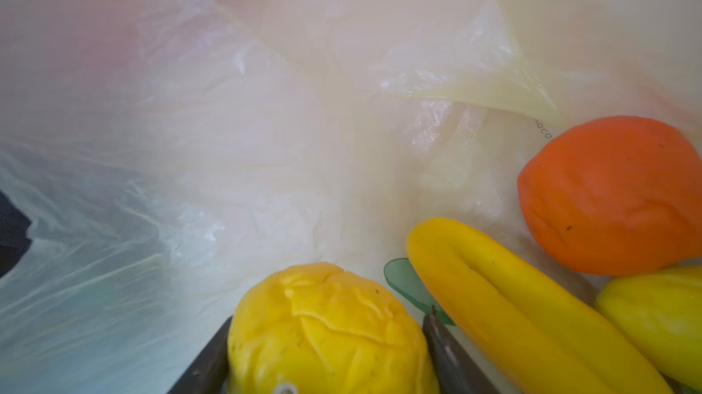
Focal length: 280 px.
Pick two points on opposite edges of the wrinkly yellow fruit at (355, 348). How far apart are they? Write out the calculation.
Real size ≈ 5.7 cm
Endpoints: (228, 348), (427, 348)
Size in the image = 427 − 228 = 199 px
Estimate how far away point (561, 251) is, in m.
0.151
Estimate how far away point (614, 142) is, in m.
0.136
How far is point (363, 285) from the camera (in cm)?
9.3
